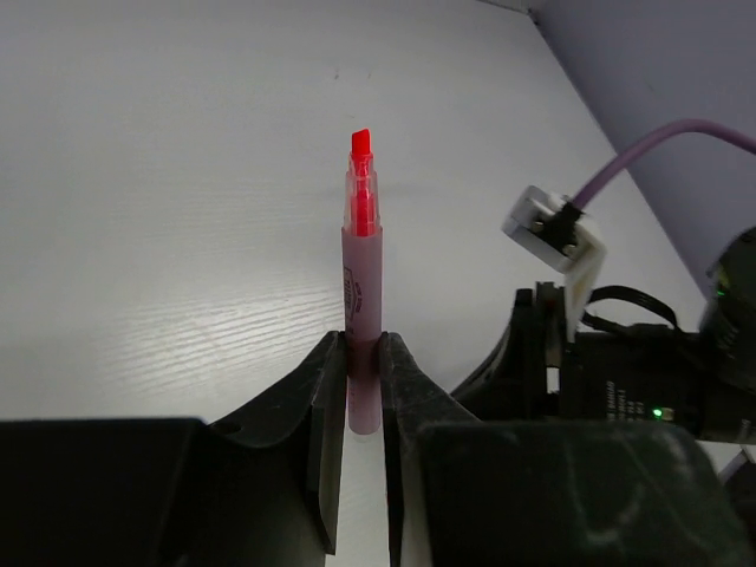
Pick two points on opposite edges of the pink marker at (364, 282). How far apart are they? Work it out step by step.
Real span ≈ 1.1 cm
Opposite edges: (344, 282), (380, 282)
Apparent span = 380 - 344 = 36 px
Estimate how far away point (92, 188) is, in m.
0.291
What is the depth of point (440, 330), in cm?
37.8
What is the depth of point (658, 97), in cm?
68.8
